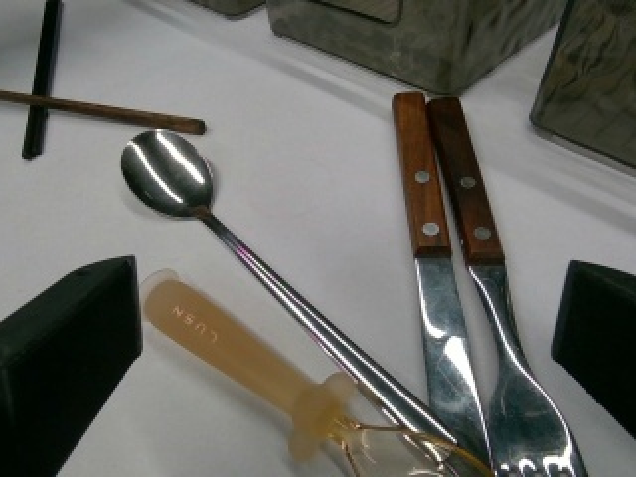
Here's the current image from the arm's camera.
Input: So which is further, the pale plastic handle at <229, 348> or the spoon at <169, 173>? Reply in plain English.
Output: Of the pale plastic handle at <229, 348> and the spoon at <169, 173>, the one farther from the camera is the spoon.
Input: which of the wood-handled knife at <422, 199> and the spot at pixel <374, 402> does the camera see from farther away
Reply in plain English.
Output: Between the wood-handled knife at <422, 199> and the spot at pixel <374, 402>, the one lying at greater depth is the wood-handled knife at <422, 199>.
Input: Work out how far the spot at pixel <350, 116> is from the camera's viewpoint. Reply in plain English.
Output: Along the camera's viewing axis, the spot at pixel <350, 116> is 22.4 centimetres out.
Input: Next: the spot at pixel <46, 386> or the spot at pixel <0, 50>, which is closer to the camera? Reply in plain English.
Output: Between the spot at pixel <46, 386> and the spot at pixel <0, 50>, the lens is nearest to the spot at pixel <46, 386>.
Input: How do the spot at pixel <557, 255> and the spot at pixel <40, 64> compare, which is closer to the camera? Reply in plain English.
Output: Of the spot at pixel <557, 255> and the spot at pixel <40, 64>, the one in front from the camera's view is the spot at pixel <557, 255>.
Input: Can you estimate how far the spoon at <169, 173> is from the wood-handled knife at <422, 199>? Reply in plain English.
Output: distance from the wood-handled knife at <422, 199> to the spoon at <169, 173> is roughly 10.9 centimetres
Input: How far is the pale plastic handle at <229, 348> away from the spot at pixel <112, 309>? Reply in plain English.
Output: The distance separating the pale plastic handle at <229, 348> and the spot at pixel <112, 309> is roughly 6.1 centimetres.
Input: dist the spot at pixel <40, 64> to the spot at pixel <374, 402>? Reply in plain English.
Output: The distance of the spot at pixel <40, 64> from the spot at pixel <374, 402> is about 32.6 centimetres.
